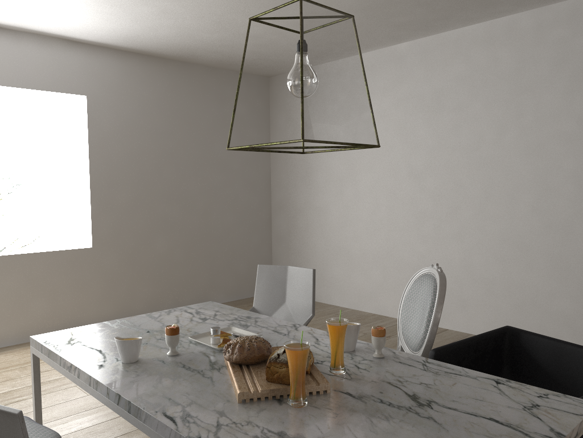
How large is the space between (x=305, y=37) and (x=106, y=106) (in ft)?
11.4

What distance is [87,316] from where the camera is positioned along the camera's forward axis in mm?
4243

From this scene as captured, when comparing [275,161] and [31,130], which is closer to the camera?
[31,130]

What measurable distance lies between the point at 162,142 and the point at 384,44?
2.16 meters

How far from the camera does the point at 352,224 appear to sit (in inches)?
188

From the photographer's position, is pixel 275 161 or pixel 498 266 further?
pixel 275 161

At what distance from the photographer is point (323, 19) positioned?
4.27 ft

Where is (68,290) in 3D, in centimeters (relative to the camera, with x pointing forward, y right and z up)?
(412, -183, -58)

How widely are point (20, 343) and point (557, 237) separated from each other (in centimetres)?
402

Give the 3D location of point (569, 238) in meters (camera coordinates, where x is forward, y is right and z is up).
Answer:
(3.41, 1.88, -0.13)

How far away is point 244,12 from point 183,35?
736 millimetres

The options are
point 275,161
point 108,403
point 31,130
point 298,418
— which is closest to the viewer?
point 298,418

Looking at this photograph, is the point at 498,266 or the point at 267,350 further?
the point at 498,266

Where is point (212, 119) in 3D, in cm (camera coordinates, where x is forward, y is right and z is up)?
(503, -79, 99)

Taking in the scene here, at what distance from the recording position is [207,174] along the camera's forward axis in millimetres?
5017

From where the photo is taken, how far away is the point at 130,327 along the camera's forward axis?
214 centimetres

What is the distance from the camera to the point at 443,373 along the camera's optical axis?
1.55 m

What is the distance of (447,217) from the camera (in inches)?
160

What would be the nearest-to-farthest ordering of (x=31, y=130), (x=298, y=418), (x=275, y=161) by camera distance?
(x=298, y=418) → (x=31, y=130) → (x=275, y=161)

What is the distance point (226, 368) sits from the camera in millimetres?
1627

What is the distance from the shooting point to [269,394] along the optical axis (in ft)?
4.51

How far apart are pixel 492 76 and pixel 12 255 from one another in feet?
12.6

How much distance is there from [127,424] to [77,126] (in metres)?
2.95
